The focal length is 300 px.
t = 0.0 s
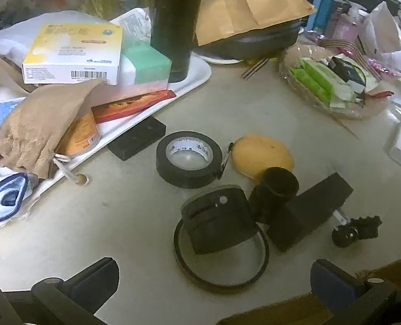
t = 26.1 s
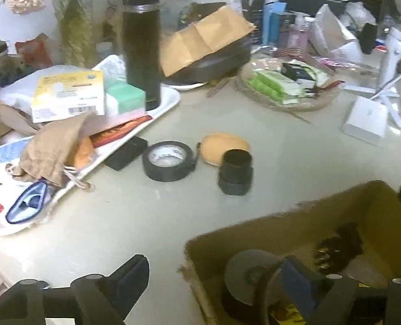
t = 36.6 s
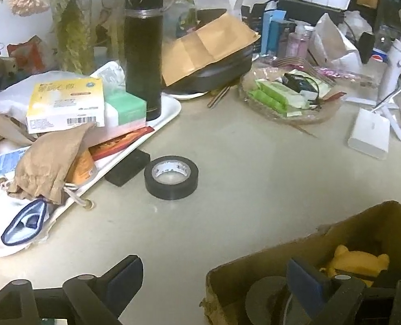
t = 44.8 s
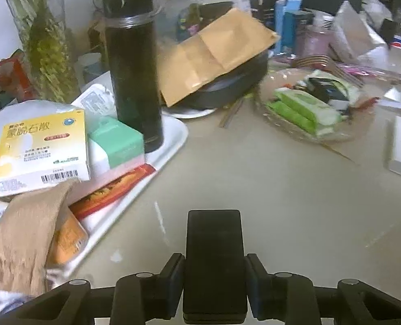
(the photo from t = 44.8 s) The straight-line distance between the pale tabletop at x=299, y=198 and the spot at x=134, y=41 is 28.7cm.
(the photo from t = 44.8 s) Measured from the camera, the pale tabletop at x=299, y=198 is 37.2cm away.
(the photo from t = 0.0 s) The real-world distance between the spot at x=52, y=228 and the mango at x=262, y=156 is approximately 22.8cm.
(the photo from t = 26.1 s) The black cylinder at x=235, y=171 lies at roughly 36.8cm from the camera.
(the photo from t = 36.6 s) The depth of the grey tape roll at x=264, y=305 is 22.6cm.
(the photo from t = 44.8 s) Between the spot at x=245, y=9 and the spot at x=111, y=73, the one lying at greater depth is the spot at x=245, y=9.
